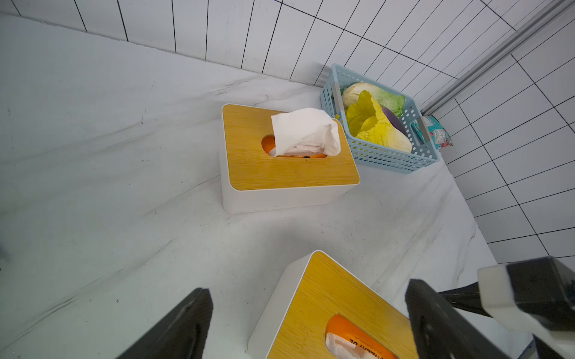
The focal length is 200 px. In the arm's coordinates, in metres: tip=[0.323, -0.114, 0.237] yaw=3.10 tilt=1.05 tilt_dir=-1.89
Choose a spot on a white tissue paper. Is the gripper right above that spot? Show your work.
White tissue paper: pixel (306, 133)
Where the gripper would land: (225, 301)
Gap right in the picture ~ 0.050 m
Gap up in the picture ~ 0.176 m
Picture right, in the arm's axes = (cos(yaw), sin(yaw)) = (cos(3.10), sin(3.10)) = (-0.999, 0.042)
Picture up, in the arm's axes = (-sin(yaw), cos(yaw)) = (-0.042, -0.999)
Move = gap right * picture right + gap up * picture up = 0.050 * (-0.999, 0.042) + 0.176 * (-0.042, -0.999) = (-0.057, -0.174) m
New position = tip + move = (0.323, -0.114) + (-0.057, -0.174) = (0.266, -0.288) m
Length of the move = sqrt((-0.057)**2 + (-0.174)**2) = 0.183 m
Lined up (within 0.02 m)? 0.183 >= 0.02, so no
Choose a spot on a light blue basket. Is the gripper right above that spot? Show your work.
Light blue basket: pixel (370, 153)
Where the gripper would land: (225, 301)
Gap right in the picture ~ 0.257 m
Gap up in the picture ~ 0.269 m
Picture right, in the arm's axes = (cos(yaw), sin(yaw)) = (cos(3.10), sin(3.10)) = (-0.999, 0.042)
Picture up, in the arm's axes = (-sin(yaw), cos(yaw)) = (-0.042, -0.999)
Move = gap right * picture right + gap up * picture up = 0.257 * (-0.999, 0.042) + 0.269 * (-0.042, -0.999) = (-0.268, -0.258) m
New position = tip + move = (0.323, -0.114) + (-0.268, -0.258) = (0.055, -0.372) m
Length of the move = sqrt((-0.268)**2 + (-0.258)**2) = 0.372 m
Lined up (within 0.02 m)? 0.372 >= 0.02, so no
